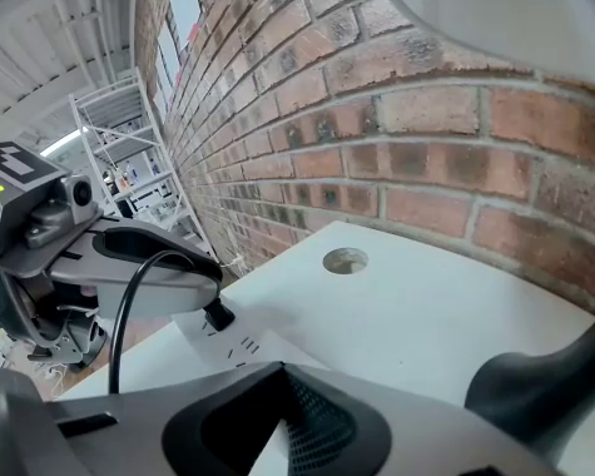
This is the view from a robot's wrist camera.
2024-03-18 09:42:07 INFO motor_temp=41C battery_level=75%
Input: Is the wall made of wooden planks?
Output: No, the wall is made of bricks.
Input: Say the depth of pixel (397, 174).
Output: 229 millimetres
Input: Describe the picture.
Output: A wide-angle view shows grey and black robotic gripper parts over a white table beside a brick wall, with a white shelving unit in the background.
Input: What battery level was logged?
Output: 75%
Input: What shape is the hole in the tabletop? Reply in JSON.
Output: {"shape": "round"}
